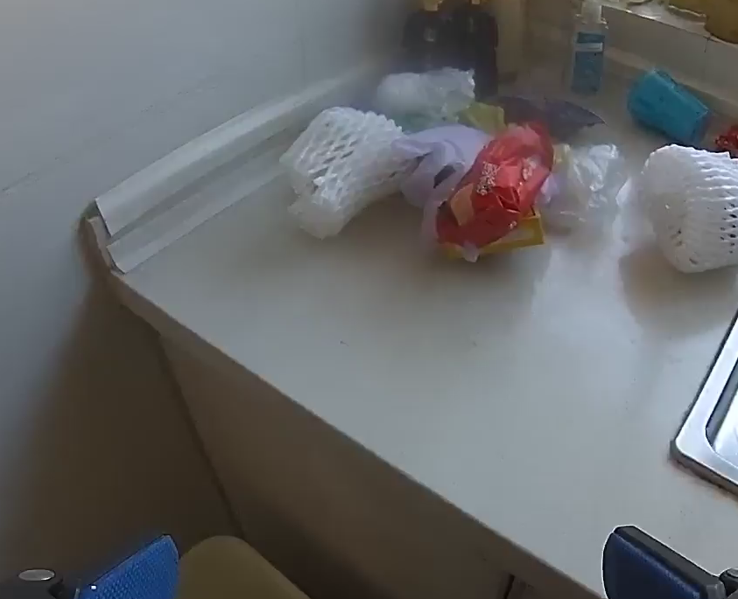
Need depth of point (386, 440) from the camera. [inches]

14.9 inches

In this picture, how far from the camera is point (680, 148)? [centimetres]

47.6 centimetres

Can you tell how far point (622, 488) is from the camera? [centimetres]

34.7 centimetres

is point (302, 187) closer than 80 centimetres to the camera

yes

